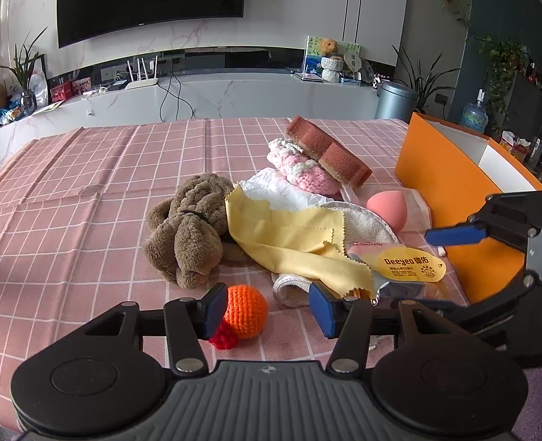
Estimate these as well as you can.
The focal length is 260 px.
| the spot at (241, 149) camera distance | 17.3 in. |
| depth of the spot at (97, 247) | 10.0 in. |
| direct distance the spot at (241, 149)–the spot at (110, 130) | 13.3 in. |
